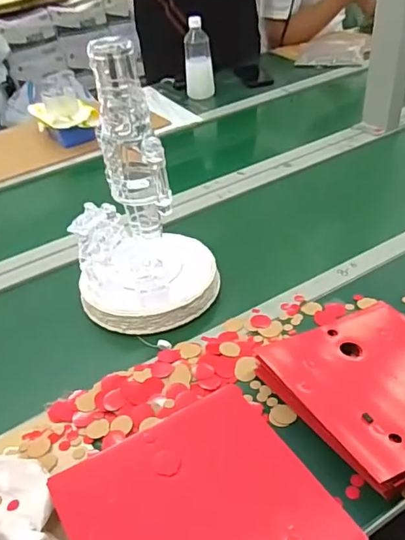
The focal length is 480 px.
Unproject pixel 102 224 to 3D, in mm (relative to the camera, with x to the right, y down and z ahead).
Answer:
(-145, -56, 741)

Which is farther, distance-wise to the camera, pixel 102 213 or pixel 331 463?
pixel 102 213

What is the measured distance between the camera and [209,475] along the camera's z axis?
44.5 centimetres

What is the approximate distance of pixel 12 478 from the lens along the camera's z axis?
0.486 meters

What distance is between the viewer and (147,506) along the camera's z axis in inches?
16.76

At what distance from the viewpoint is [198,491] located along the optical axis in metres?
0.433

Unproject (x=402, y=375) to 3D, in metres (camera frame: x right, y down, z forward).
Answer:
(0.243, 0.132, 0.561)

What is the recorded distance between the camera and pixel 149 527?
16.18 inches

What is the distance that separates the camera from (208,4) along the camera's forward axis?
1620 millimetres

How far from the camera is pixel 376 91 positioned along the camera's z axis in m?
1.163

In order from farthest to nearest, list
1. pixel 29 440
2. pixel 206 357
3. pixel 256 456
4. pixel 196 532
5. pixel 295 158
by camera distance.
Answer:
pixel 295 158, pixel 206 357, pixel 29 440, pixel 256 456, pixel 196 532

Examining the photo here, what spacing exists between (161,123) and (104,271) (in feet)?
2.562

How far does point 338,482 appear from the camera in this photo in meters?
0.467

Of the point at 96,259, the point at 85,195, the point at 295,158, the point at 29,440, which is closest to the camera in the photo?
the point at 29,440

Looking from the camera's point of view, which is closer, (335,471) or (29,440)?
(335,471)

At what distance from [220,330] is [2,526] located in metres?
0.373

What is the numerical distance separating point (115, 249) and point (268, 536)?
1.603ft

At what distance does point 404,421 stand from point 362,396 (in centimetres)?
5.6

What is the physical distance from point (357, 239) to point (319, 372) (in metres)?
1.031

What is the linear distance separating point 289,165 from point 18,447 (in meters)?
0.784

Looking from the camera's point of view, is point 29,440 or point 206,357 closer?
point 29,440

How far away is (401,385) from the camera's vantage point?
544 mm

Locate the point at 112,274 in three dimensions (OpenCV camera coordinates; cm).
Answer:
(-12.5, 1.5, 69.1)
